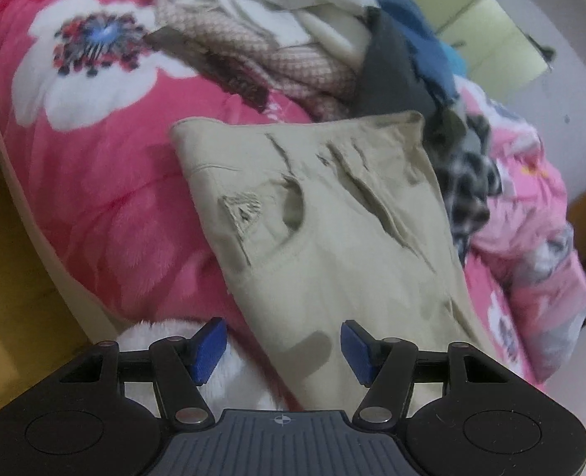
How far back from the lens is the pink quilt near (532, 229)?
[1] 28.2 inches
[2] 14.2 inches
1
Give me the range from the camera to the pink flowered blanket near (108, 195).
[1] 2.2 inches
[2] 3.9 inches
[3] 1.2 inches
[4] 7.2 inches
4
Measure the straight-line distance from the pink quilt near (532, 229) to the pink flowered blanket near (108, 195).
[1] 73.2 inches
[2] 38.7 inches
2
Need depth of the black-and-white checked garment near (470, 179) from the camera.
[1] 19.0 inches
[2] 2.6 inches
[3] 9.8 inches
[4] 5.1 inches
1
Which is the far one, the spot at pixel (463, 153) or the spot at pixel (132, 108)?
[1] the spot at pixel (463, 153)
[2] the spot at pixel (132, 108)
1
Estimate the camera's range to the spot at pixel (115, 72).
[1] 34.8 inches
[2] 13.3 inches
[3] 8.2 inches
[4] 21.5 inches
3
